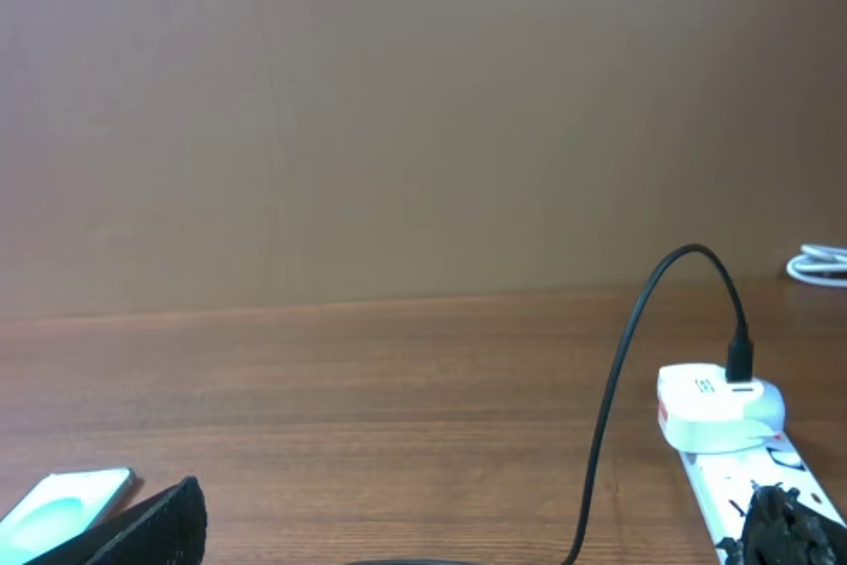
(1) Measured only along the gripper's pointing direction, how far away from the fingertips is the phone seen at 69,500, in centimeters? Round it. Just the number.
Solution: 20
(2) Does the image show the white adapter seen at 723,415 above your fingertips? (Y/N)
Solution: Y
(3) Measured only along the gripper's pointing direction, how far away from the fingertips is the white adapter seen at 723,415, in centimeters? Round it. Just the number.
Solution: 20
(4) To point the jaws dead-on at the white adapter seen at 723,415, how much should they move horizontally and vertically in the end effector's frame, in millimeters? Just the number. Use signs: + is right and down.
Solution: [143, 119]
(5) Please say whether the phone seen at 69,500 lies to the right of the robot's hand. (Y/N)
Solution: N
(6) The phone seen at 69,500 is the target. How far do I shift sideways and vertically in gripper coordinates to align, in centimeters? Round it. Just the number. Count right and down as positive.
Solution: [-27, 19]
